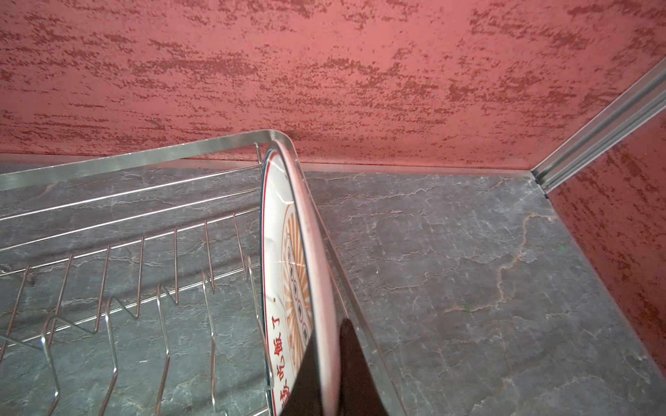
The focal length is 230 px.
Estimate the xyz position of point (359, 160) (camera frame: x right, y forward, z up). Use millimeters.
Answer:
(49, 378, 63)

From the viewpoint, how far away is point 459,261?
0.964 ft

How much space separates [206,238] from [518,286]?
377mm

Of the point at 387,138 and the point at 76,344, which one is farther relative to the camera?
the point at 387,138

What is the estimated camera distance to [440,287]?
0.896 ft

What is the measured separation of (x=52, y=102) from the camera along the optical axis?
0.875 ft

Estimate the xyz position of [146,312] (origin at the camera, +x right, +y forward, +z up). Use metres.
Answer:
(-0.177, 0.227, -0.100)

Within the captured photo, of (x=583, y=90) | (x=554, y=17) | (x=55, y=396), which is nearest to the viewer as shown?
(x=55, y=396)

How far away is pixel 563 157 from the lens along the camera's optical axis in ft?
1.270

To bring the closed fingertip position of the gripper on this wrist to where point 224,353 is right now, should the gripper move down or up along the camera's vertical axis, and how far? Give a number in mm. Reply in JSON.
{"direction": "down", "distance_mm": 81}

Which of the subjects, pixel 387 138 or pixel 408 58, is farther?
pixel 387 138

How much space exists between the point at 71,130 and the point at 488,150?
600mm

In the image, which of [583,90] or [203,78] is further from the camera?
[583,90]

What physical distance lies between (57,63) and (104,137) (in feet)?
0.311

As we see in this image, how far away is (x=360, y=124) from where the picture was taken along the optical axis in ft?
1.045

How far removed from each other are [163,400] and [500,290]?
35.8 centimetres

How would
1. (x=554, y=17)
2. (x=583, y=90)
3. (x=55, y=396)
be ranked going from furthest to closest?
1. (x=583, y=90)
2. (x=554, y=17)
3. (x=55, y=396)

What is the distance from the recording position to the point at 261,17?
21.3cm

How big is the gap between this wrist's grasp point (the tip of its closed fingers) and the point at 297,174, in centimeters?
6.1

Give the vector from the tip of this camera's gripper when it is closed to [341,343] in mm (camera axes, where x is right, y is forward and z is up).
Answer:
(5, -18, 7)

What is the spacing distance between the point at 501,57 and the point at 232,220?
0.355 m

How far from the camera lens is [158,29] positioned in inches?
8.48

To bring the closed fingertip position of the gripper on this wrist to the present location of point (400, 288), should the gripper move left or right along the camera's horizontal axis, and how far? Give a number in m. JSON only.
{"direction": "right", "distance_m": 0.083}

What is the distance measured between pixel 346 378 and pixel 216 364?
0.659ft

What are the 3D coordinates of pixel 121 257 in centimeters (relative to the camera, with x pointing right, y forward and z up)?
(-22.3, 25.1, -5.5)

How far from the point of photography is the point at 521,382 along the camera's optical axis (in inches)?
9.11

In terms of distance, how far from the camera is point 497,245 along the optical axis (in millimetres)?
312
